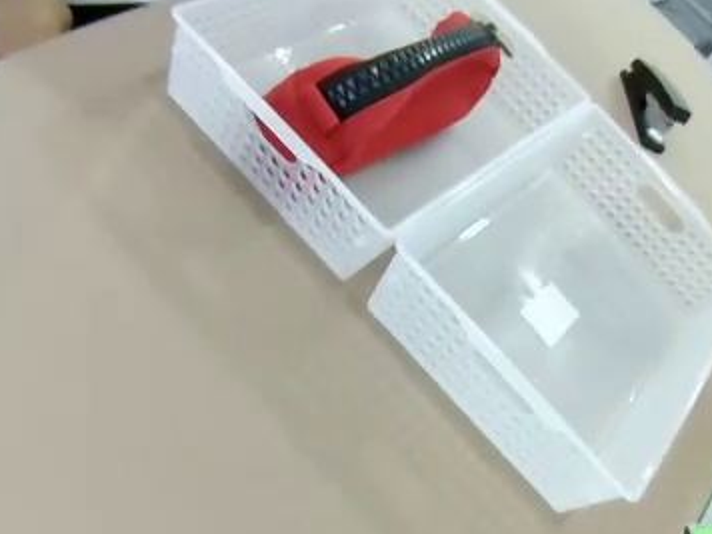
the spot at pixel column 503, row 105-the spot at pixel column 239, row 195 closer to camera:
the spot at pixel column 239, row 195
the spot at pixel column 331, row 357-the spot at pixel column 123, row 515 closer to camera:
the spot at pixel column 123, row 515
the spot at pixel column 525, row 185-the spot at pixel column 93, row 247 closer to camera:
the spot at pixel column 93, row 247
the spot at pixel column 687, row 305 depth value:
60.4cm
